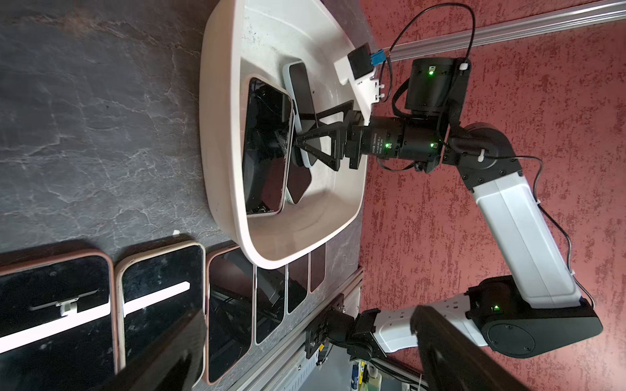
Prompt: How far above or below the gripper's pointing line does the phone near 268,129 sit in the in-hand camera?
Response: Up 3 cm

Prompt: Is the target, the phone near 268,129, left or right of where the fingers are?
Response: Left

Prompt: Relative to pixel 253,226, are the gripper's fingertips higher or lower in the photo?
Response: Lower

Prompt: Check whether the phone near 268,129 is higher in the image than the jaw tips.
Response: Yes

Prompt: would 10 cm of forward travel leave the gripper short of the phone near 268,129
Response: Yes

